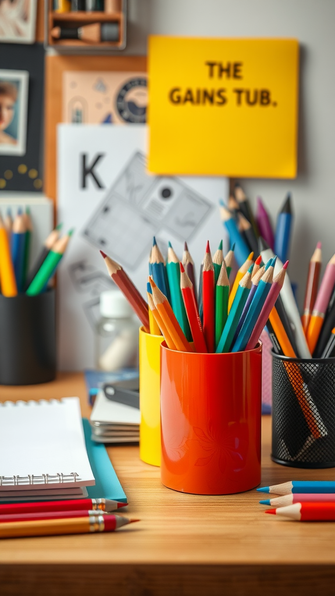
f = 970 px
distance camera to the yellow sticky note (centimetres): 97.1
lens-to-yellow pencil cup distance (centimetres): 71.8
sensor-to-point (240, 424) distance (centimetres): 66.3
lens-to-point (32, 112) distance (centimetres): 99.6
measured distance the yellow pencil cup near (150, 397) to the green colored pencil near (177, 291) (centimetres): 8.6
the orange cylindrical pencil holder near (210, 421) observed depth (centimetres): 65.7
